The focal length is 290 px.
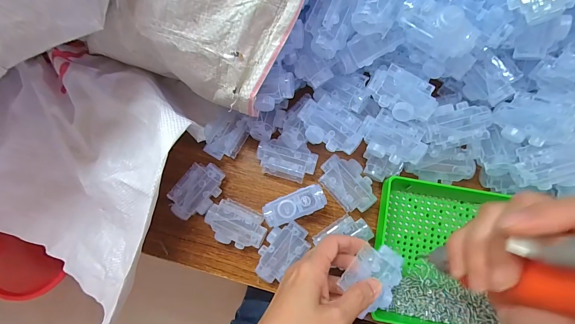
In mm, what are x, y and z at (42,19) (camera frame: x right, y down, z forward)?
(-160, -92, 190)

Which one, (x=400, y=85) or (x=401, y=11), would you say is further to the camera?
(x=400, y=85)

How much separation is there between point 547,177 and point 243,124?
30.6 centimetres

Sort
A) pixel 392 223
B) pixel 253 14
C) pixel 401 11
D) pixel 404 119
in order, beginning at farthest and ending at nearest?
1. pixel 392 223
2. pixel 404 119
3. pixel 401 11
4. pixel 253 14

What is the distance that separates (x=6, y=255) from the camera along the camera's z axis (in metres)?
0.97

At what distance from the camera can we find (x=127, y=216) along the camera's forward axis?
0.29 meters

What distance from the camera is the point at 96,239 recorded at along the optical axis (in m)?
0.34

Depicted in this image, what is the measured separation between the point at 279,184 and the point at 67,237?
0.867 ft

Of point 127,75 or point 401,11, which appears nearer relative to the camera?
point 401,11

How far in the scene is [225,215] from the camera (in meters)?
0.33

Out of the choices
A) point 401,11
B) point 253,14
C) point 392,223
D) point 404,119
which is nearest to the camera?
point 253,14

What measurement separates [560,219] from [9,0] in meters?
0.32

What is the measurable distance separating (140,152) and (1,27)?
0.414ft

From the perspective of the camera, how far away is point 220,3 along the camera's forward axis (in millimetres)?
235

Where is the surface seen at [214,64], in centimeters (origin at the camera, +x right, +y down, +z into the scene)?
(-6.4, -8.6, 25.9)

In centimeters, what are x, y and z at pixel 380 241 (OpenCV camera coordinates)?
(10.5, 9.0, 33.2)

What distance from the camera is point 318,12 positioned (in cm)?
27.3

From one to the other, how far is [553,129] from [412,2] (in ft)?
0.55

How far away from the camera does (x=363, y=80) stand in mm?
308

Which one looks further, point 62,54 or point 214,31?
point 62,54

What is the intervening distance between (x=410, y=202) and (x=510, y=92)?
147 millimetres

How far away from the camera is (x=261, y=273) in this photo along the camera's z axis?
31.9 centimetres

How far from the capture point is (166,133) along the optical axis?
10.33 inches
